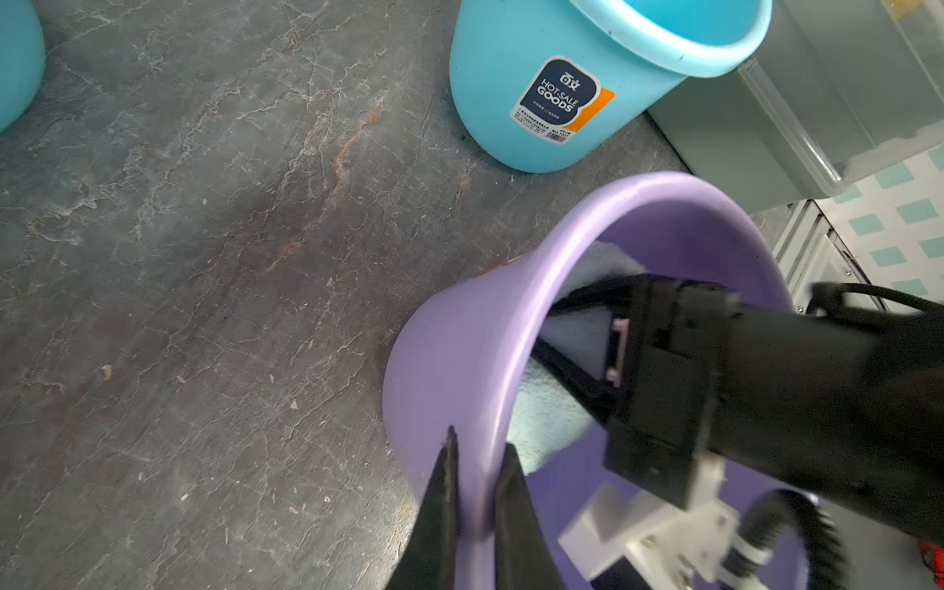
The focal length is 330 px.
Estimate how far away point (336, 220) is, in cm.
27.8
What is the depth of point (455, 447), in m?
0.083
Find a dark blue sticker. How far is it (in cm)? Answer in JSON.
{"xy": [562, 91], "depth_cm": 22.9}
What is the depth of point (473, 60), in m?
0.265
